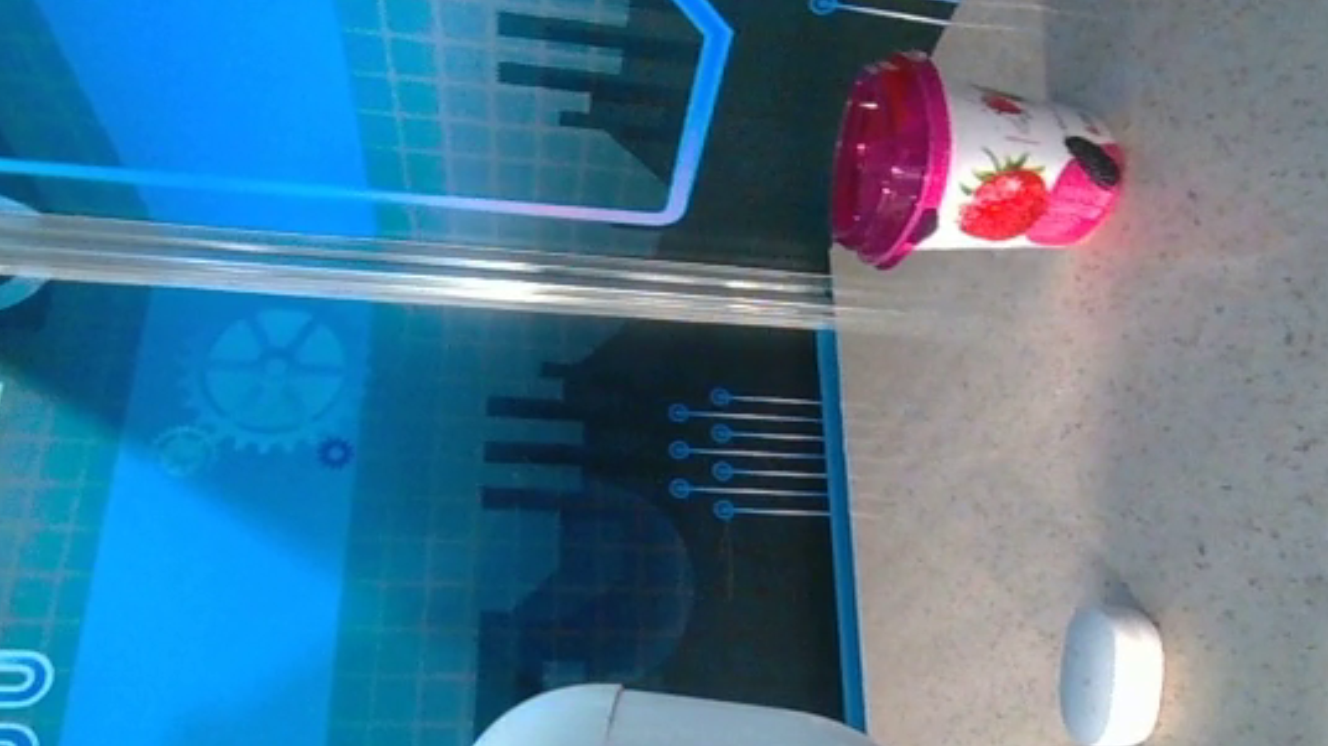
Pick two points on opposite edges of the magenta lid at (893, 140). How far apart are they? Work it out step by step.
Physical size ≈ 9.3 cm
Edge pixels: (881, 266), (902, 54)
Apparent size = √((902 - 881)² + (266 - 54)²) = 213 px
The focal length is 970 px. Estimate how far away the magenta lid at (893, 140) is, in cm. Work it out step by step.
Depth = focal length · physical size / apparent size = 970 · 9.3 / 213 = 42.4 cm
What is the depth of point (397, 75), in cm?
69.1
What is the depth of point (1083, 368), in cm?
46.2
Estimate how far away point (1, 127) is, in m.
0.74
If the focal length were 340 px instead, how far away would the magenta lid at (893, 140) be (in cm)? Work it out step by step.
Depth = focal length · physical size / apparent size = 340 · 9.3 / 213 = 14.8 cm
